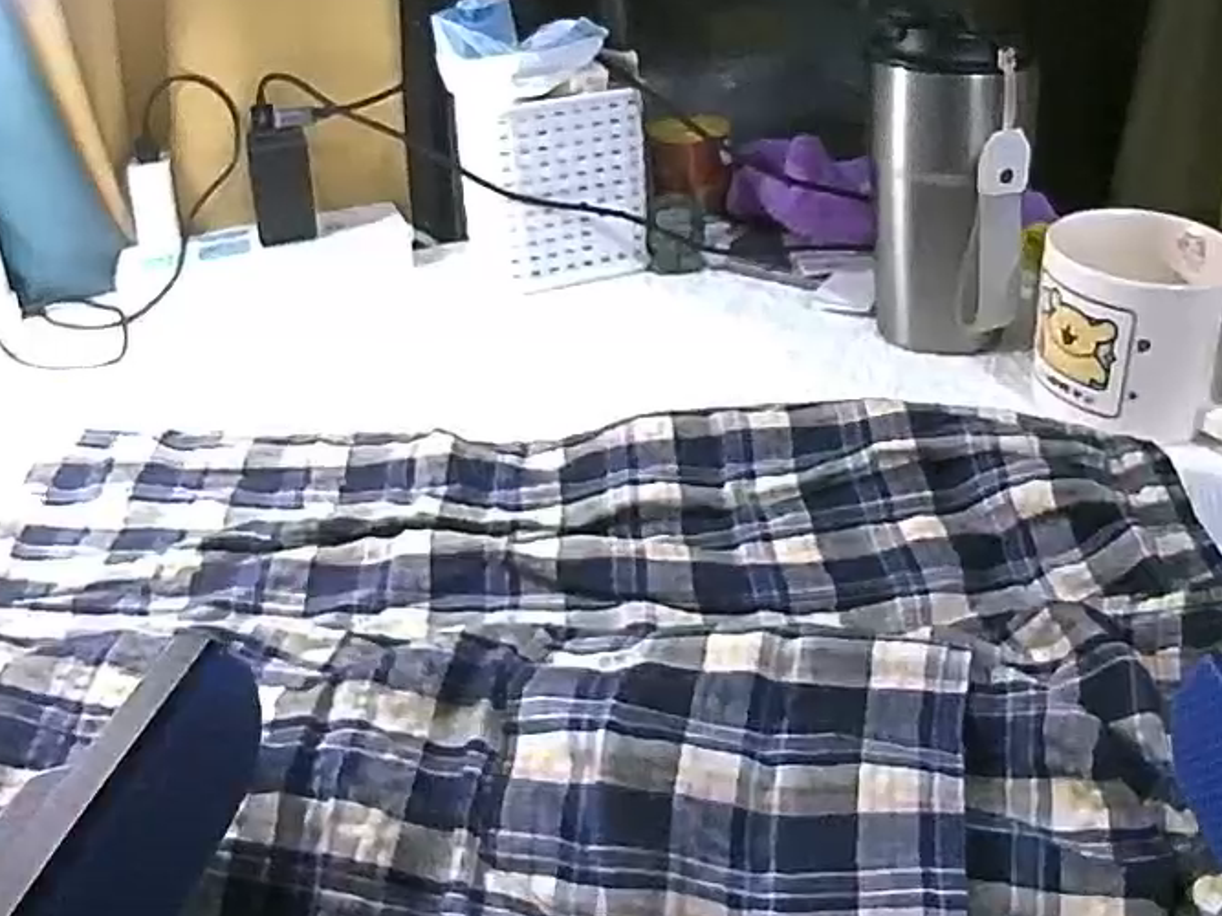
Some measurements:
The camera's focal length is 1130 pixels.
Seen from behind a backlit sign showing this photo, does the cartoon mug appear to the right or left of the steel tumbler?

Left.

To give the steel tumbler more sideways clearance from the cartoon mug, which way should the steel tumbler be slid in the image, right or left?

Left.

